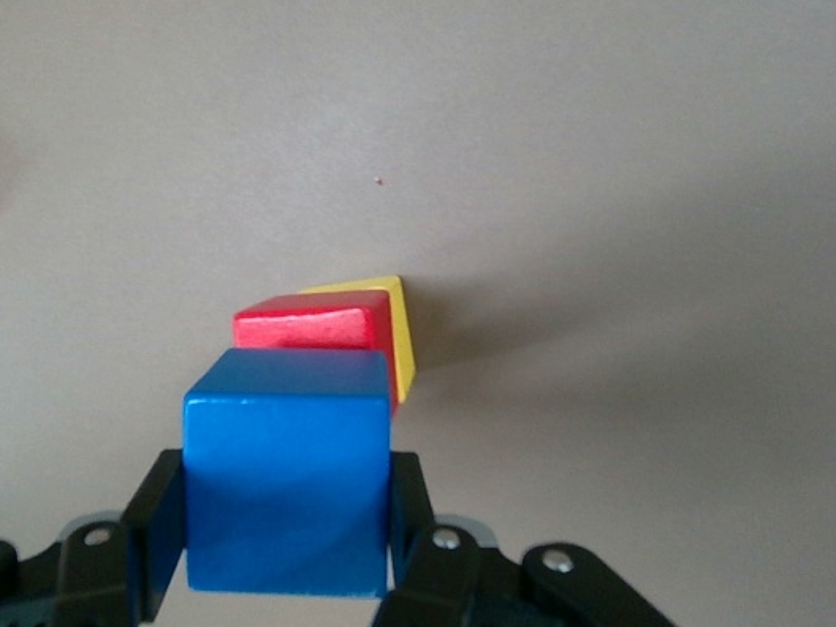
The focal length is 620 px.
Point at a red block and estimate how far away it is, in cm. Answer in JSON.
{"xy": [349, 317], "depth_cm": 18.8}
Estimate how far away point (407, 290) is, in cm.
29.8
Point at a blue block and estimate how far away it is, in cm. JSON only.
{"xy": [285, 442], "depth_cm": 14.2}
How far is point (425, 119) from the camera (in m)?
0.29
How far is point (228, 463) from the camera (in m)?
0.14
